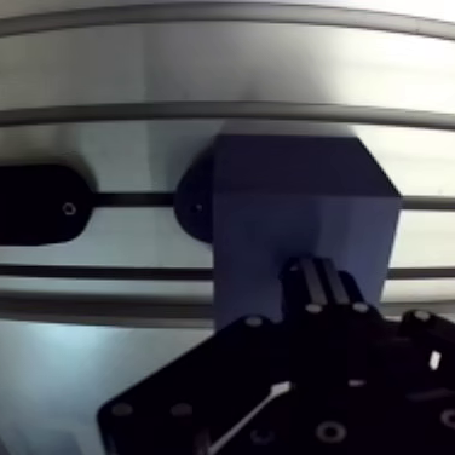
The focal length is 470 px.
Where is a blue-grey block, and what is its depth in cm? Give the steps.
Location: (305, 191)
Edge pixels: (213, 231), (395, 231)
Span in the image = 395 - 213 = 182 px
Physical span ≈ 7.3 cm
Depth = focal length · physical span / span in the image = 470 · 7.3 / 182 = 18.9 cm
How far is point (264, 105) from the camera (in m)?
0.230
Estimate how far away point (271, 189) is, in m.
0.177
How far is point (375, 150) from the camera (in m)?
0.237
